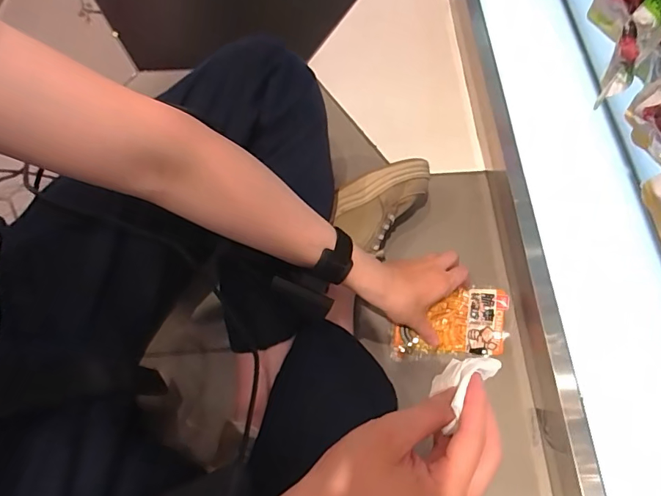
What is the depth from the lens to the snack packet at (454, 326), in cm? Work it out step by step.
Edges: (391, 335), (508, 333)
Real span across the line of sight: about 15.4 cm
Apparent span = sqrt((508 - 391)^2 + (335 - 333)^2) = 117 px
Focal length: about 450 px
Distance from the camera = focal length * real span / apparent span = 450 * 15.4 / 117 = 59.2 cm
